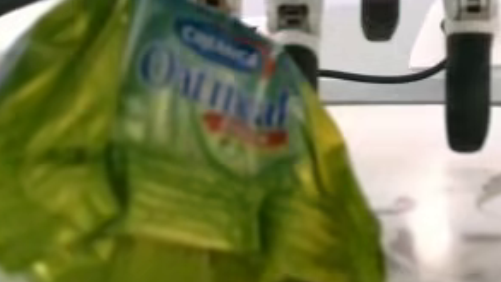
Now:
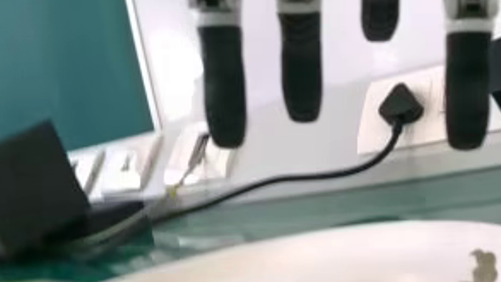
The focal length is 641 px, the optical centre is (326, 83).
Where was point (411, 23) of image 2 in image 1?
out of view
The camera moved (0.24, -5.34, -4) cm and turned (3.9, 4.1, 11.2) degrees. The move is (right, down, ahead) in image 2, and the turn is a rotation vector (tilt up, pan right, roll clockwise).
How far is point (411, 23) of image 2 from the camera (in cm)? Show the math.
Match in image 1: out of view, so can't triangulate
Estimated depth ≈ 64.5 cm
